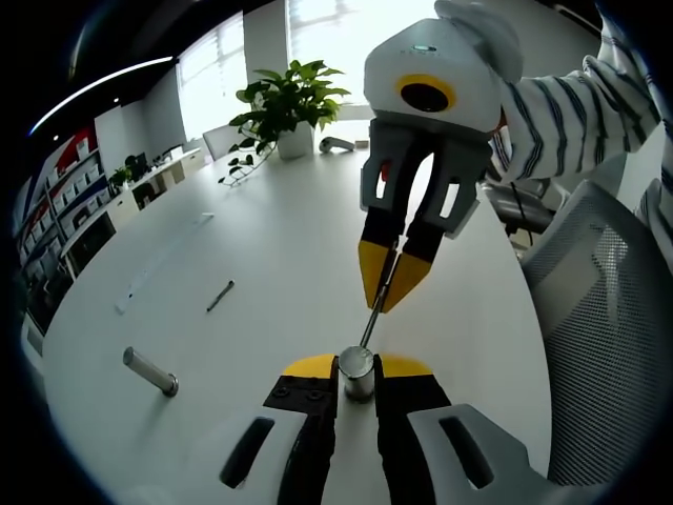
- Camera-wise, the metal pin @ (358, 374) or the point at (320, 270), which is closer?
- The metal pin @ (358, 374).
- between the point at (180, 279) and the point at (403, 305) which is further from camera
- The point at (180, 279).
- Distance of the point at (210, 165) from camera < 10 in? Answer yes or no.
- No.
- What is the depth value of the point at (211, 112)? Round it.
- About 94 in.
